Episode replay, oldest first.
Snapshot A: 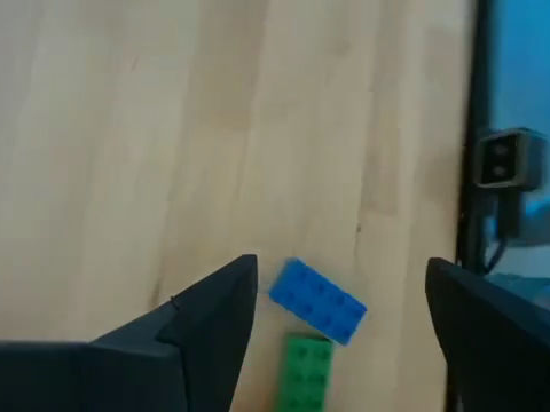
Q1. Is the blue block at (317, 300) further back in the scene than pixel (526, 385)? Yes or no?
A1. yes

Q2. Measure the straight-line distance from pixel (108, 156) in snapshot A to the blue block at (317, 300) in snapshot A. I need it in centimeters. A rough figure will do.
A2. I'd say 18 cm.

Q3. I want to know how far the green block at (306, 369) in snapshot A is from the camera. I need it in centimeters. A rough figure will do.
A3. That's 26 cm.

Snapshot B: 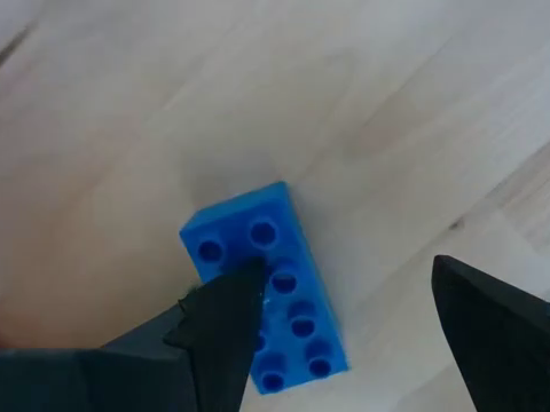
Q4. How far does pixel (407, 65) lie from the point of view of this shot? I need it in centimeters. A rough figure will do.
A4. Maybe 12 cm.

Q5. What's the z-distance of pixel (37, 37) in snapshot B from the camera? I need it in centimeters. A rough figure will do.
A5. Approximately 12 cm.

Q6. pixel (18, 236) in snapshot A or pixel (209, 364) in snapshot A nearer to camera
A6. pixel (209, 364) in snapshot A

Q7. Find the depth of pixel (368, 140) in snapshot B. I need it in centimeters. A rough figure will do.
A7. Maybe 13 cm.

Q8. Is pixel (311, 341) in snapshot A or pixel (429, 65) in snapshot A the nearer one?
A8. pixel (311, 341) in snapshot A

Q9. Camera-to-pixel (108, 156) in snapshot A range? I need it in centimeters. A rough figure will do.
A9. It's about 27 cm away.

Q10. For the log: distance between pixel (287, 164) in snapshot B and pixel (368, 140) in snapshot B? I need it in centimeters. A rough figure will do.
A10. Best guess: 3 cm.

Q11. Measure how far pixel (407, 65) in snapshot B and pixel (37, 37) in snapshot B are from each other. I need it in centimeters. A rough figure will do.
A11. Around 12 cm.

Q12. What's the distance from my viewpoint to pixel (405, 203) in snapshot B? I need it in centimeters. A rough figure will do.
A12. Close to 13 cm.

